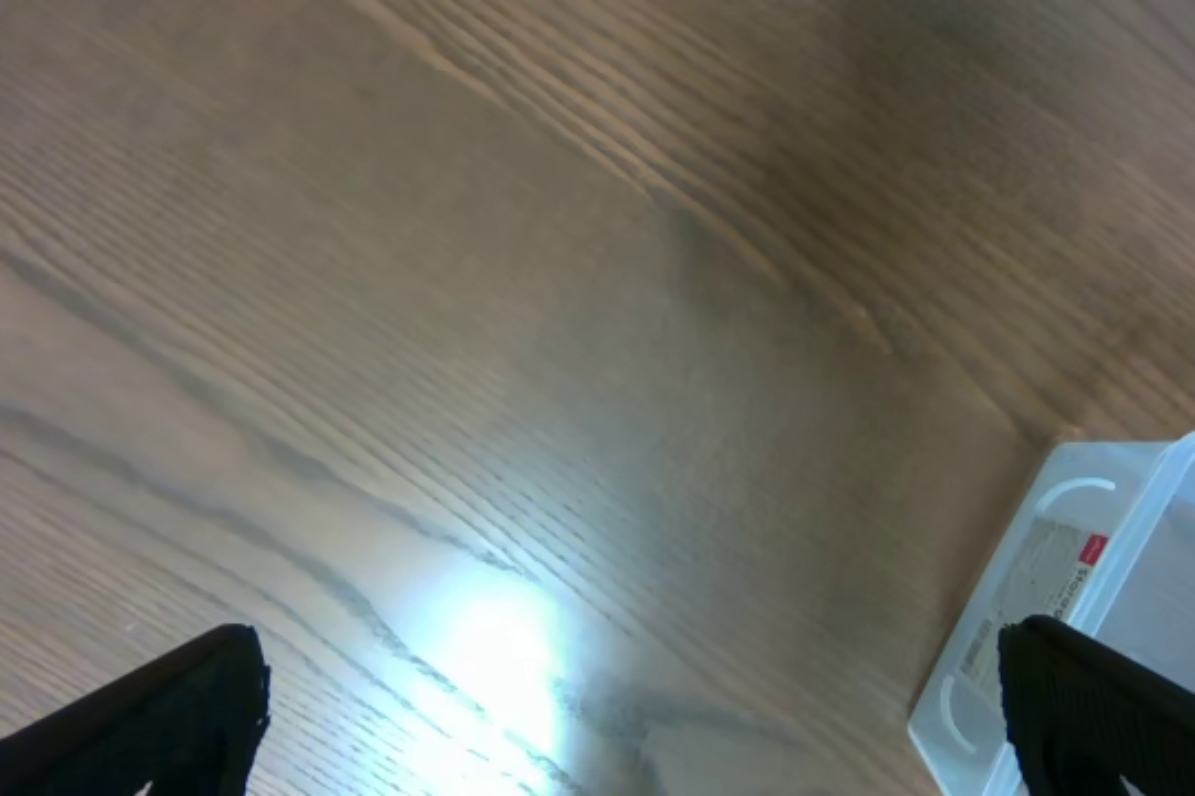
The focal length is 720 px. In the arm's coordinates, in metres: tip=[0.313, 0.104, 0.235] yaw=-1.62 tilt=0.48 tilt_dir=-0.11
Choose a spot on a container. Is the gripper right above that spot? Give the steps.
Container: pixel (1180, 542)
Spot straight below the gripper: (636, 480)
Gap right in the image ≈ 0.264 m
Gap up in the image ≈ -0.027 m
Image right, in the arm's axes = (cos(yaw), sin(yaw)) = (cos(-1.62), sin(-1.62)) = (-0.049, -0.999)
Image up, in the arm's axes = (-sin(yaw), cos(yaw)) = (0.999, -0.049)
Move = gap right × image right + gap up × image up = 0.264 × (-0.049, -0.999) + (-0.027) × (0.999, -0.049) = (-0.040, -0.262) m
Target = tip + move = (0.313, 0.104) + (-0.040, -0.262) = (0.273, -0.158) m
Distance to move = √((-0.040)² + (-0.262)²) = 0.265 m
Lined up (within 0.02 m)? 0.265 ≥ 0.02, so no
